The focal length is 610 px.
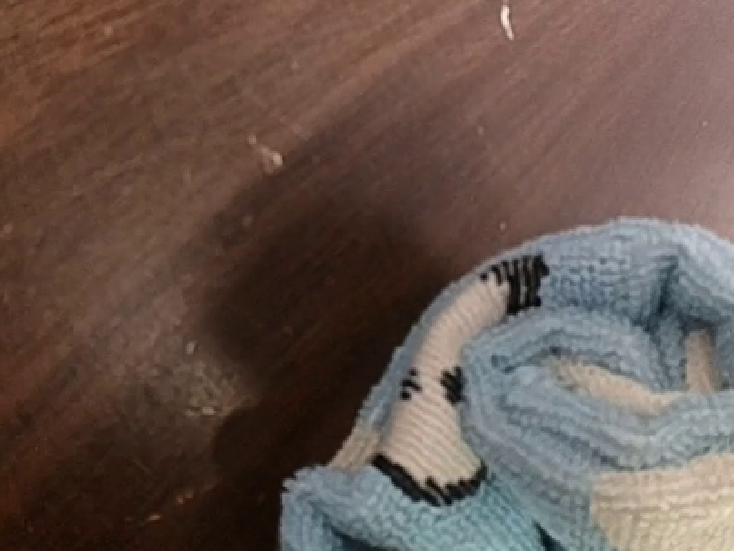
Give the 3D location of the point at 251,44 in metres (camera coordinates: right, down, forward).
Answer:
(-0.015, -0.029, 0.073)

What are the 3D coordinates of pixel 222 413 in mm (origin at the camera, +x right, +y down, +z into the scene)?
(-19, 18, 78)

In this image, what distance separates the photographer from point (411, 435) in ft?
0.253

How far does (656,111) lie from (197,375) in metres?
0.160

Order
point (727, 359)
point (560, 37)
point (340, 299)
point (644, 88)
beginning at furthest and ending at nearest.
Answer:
point (644, 88)
point (560, 37)
point (340, 299)
point (727, 359)

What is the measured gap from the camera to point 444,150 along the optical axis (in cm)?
10.2

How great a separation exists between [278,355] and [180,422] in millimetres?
17

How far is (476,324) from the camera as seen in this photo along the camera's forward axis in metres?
0.083

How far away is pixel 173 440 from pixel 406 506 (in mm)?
31

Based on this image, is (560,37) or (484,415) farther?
(560,37)

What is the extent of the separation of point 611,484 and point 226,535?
0.052 metres

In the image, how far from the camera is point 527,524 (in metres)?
0.082

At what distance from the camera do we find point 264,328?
3.19 inches

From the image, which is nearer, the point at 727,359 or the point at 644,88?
the point at 727,359

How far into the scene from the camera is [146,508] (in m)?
0.071

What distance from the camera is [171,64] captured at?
0.217ft

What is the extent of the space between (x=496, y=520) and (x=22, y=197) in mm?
73

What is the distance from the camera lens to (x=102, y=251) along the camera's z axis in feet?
0.210

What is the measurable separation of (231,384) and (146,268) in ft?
0.065

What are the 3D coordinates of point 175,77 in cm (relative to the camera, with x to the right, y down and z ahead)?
(-2.3, -2.3, 6.7)

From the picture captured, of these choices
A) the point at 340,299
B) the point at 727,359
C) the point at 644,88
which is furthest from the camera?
the point at 644,88

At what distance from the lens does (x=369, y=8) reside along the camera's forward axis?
0.282ft

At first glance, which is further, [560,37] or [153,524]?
[560,37]
